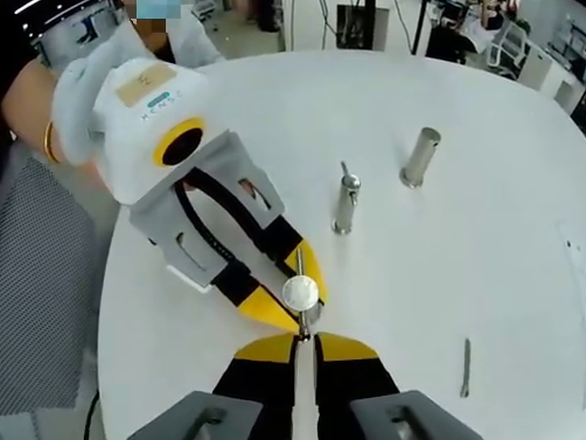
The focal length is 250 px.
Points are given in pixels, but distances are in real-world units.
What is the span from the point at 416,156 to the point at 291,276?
15.8 cm

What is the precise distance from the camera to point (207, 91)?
84 millimetres

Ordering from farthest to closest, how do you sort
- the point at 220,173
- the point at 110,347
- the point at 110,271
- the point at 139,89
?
the point at 110,271, the point at 110,347, the point at 220,173, the point at 139,89

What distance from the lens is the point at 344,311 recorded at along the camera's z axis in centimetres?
17.9

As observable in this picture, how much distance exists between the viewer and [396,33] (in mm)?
1401

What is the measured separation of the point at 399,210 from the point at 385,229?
0.087ft

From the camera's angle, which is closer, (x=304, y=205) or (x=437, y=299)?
(x=437, y=299)

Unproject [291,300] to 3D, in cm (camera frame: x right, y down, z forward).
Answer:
(-0.1, 4.2, 12.3)

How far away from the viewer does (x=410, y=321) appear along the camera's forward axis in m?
0.169

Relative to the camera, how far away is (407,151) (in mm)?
260

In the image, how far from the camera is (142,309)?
0.605 ft

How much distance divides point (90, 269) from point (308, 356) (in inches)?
11.39

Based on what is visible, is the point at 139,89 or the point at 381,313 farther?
the point at 381,313

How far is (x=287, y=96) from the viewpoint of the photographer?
327mm

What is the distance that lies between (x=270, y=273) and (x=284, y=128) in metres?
0.179

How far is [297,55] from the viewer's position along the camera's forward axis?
1.347 feet

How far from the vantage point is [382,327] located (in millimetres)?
169

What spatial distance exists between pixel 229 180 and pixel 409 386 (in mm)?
198

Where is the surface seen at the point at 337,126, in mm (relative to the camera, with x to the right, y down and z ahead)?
(55, -114, 285)

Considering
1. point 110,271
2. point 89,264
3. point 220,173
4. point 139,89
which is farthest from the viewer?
point 89,264

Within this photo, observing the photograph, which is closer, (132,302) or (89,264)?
(132,302)

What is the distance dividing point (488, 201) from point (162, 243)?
0.315 metres

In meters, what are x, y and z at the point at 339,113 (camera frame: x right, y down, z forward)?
(0.060, -0.139, 0.298)
